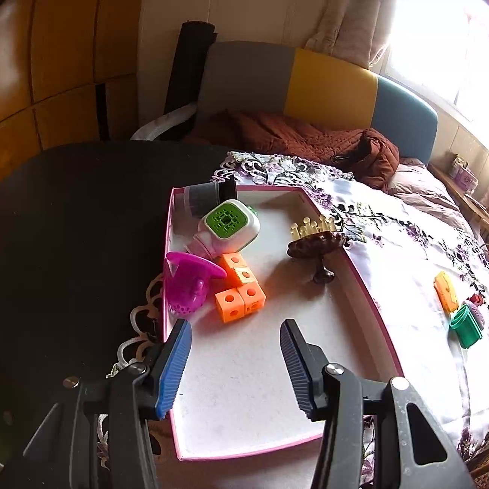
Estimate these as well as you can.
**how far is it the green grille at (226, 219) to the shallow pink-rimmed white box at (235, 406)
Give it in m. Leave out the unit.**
0.175

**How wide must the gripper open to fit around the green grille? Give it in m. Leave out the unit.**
0.035

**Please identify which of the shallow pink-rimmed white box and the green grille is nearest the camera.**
shallow pink-rimmed white box

